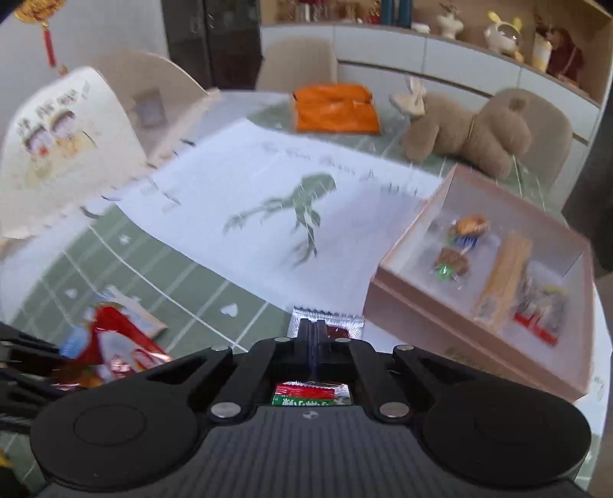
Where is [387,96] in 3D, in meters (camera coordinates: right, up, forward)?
(0.348, 0.735, 1.107)

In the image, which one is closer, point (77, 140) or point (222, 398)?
point (222, 398)

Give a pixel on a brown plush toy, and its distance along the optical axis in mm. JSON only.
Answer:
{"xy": [467, 130], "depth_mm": 373}

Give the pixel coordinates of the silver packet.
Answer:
(325,318)

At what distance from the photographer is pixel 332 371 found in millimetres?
87

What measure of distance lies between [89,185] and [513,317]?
0.638m

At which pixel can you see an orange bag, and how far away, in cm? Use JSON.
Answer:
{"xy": [333, 109], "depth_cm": 45.2}

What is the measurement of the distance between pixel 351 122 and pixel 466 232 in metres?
0.298

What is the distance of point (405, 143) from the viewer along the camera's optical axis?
1.361ft

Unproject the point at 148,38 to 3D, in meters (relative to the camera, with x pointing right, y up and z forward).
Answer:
(-1.064, 1.461, 1.229)

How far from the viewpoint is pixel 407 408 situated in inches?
2.23

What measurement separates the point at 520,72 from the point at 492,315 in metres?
1.174

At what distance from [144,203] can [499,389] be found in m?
0.412

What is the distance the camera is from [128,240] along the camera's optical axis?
1.003ft

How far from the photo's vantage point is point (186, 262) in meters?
0.282

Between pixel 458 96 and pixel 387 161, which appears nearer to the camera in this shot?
pixel 387 161

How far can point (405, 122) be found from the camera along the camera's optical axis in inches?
20.88

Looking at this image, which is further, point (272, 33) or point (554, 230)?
point (272, 33)

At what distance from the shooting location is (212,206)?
0.341 metres

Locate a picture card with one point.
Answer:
(65, 142)

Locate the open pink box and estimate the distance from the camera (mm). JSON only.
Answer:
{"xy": [422, 318], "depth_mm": 187}

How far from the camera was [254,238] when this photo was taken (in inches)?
11.94
